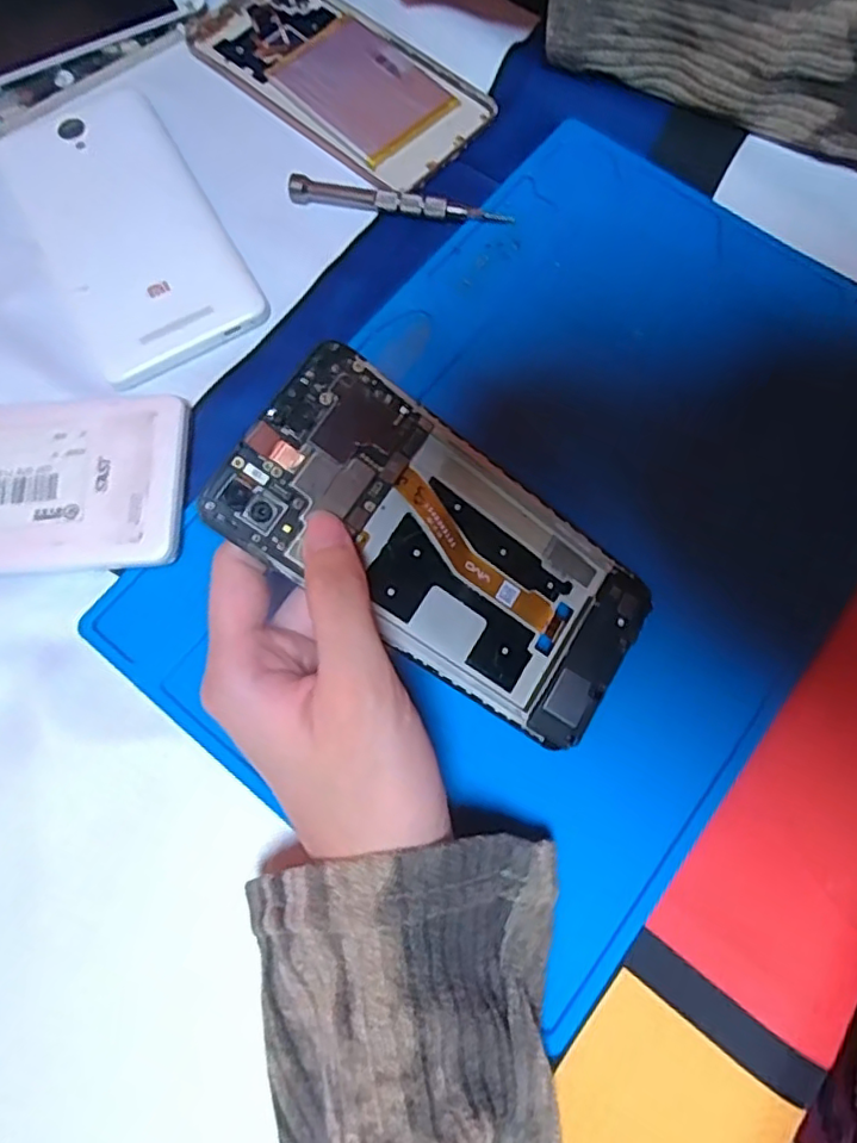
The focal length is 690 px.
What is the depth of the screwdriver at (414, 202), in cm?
31.8
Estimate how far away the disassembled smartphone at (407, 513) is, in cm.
23.1
